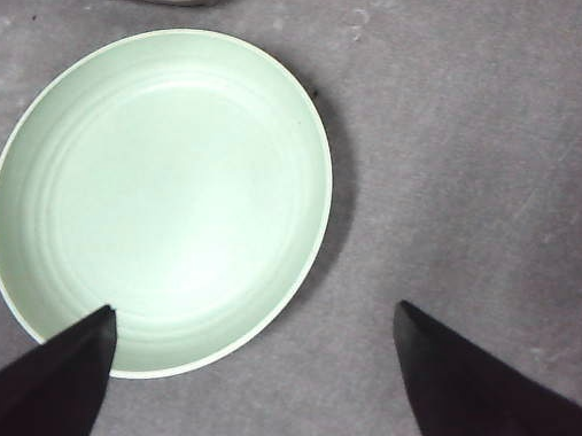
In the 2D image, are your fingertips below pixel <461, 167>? yes
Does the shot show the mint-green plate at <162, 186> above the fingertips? yes
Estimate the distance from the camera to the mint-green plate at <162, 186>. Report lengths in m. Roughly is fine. 0.31
